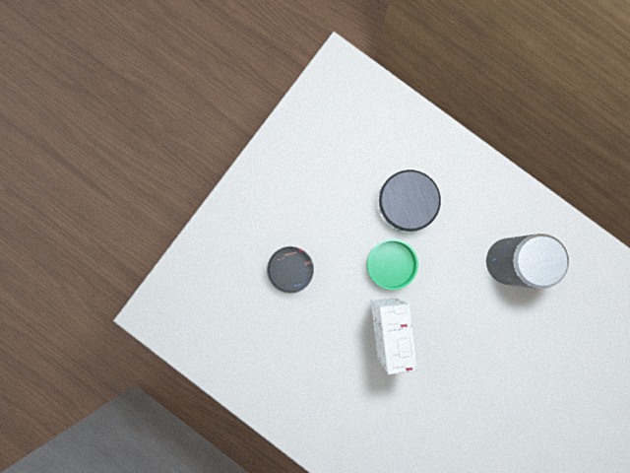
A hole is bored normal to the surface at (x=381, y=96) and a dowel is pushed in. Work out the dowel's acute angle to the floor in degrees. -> 90 deg
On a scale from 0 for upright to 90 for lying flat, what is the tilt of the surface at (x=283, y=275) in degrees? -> 90 deg
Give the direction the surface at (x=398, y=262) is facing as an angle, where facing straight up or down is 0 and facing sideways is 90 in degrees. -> 0 deg
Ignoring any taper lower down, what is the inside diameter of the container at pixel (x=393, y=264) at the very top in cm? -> 6.4 centimeters
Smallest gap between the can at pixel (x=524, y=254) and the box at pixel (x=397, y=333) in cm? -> 13.4 centimeters
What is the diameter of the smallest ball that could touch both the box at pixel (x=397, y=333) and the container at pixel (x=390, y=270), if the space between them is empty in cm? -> 1.2 centimeters
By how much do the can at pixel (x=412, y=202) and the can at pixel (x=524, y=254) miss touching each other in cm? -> 8.9 centimeters
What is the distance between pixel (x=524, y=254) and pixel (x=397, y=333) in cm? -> 17.8 centimeters
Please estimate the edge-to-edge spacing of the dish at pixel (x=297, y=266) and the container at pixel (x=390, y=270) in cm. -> 7.3 centimeters
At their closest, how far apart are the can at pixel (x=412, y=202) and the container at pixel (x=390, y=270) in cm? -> 1.3 centimeters
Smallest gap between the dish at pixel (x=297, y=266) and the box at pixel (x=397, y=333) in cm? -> 8.8 centimeters
